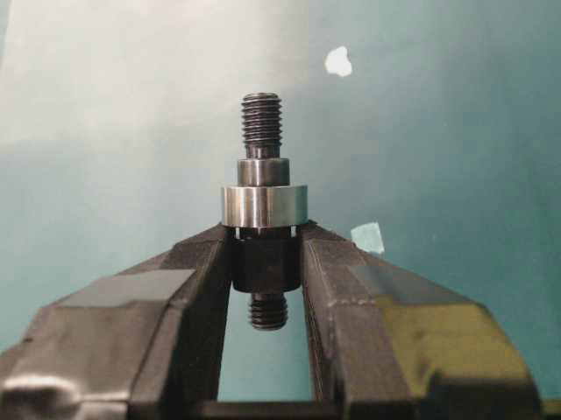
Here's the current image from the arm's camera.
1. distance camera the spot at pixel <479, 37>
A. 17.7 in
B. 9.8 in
B. 9.8 in
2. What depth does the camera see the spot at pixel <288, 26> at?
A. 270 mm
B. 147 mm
A. 270 mm
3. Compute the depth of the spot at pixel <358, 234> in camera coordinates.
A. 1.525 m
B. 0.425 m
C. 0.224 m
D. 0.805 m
C. 0.224 m
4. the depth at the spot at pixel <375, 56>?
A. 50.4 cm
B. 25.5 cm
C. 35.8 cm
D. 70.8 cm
B. 25.5 cm
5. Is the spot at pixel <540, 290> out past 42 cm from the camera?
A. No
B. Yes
A. No
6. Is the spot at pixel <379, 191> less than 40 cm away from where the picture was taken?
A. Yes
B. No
A. Yes
